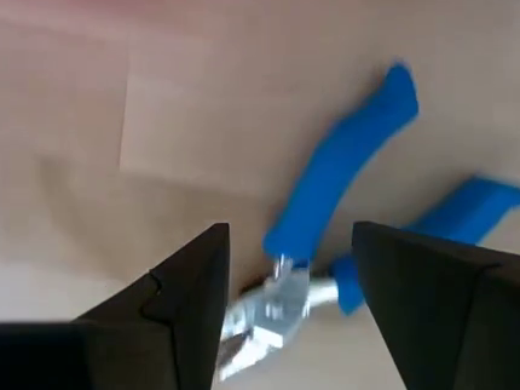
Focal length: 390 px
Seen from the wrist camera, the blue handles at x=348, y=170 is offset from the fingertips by twenty-one millimetres to the right.
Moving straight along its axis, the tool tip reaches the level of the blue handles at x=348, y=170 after thirty-four millimetres.
